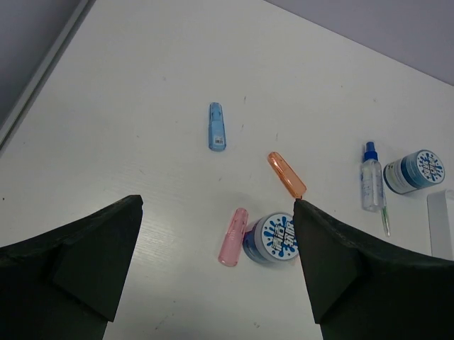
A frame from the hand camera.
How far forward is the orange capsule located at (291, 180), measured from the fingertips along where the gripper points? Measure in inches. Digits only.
7.7
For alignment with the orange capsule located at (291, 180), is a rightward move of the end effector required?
Yes.
